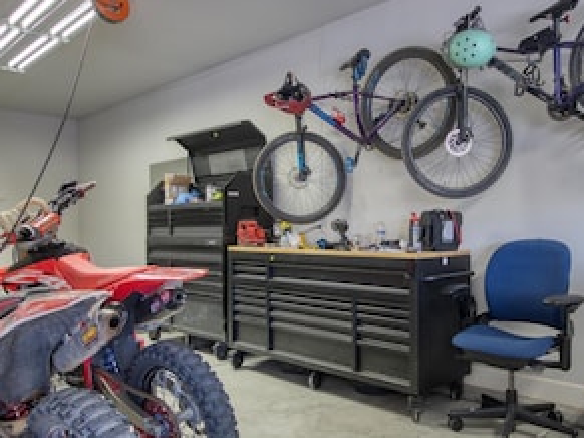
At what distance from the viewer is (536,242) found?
2701 mm

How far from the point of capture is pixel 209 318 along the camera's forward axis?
424 cm

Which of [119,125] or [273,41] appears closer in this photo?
[273,41]

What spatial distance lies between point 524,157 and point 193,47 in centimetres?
312

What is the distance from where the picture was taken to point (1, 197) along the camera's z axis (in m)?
6.99

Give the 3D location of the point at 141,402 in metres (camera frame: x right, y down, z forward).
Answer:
(-0.60, 0.74, 2.03)

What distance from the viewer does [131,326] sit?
76.2 inches

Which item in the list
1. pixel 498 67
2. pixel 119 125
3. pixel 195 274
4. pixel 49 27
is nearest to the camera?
pixel 195 274

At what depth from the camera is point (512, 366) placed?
7.68ft

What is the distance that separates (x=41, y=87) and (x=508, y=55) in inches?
205

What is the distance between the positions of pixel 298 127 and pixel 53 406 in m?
2.94

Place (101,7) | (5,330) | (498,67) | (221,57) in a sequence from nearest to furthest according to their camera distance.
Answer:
(5,330) < (498,67) < (101,7) < (221,57)

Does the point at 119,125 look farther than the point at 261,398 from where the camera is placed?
Yes

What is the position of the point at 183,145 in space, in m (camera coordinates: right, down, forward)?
(-1.09, -0.75, 5.21)

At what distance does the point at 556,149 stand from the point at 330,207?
1.69 m

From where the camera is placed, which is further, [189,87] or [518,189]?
[189,87]

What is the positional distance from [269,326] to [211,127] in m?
2.13

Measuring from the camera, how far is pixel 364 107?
366 centimetres

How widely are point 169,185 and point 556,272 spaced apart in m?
3.51

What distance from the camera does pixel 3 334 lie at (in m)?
1.54

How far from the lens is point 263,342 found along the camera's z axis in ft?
12.2

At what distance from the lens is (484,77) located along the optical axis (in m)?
3.10

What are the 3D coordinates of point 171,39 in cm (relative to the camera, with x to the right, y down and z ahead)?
(-103, -157, 447)
